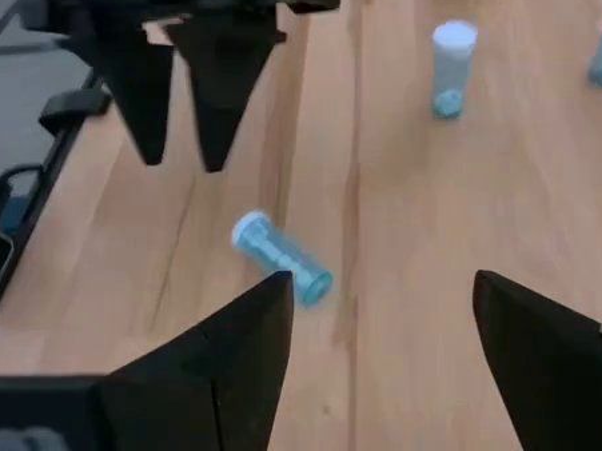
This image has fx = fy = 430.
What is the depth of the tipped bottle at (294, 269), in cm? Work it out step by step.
Real size ≈ 6.6 cm
Opposite edges: (239, 220), (325, 297)
Apparent size = √((325 - 239)² + (297 - 220)²) = 115 px
Depth = focal length · real size / apparent size = 430 · 6.6 / 115 = 24.7 cm
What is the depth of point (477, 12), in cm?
36.6
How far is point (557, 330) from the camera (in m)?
0.072
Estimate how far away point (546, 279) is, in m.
0.235
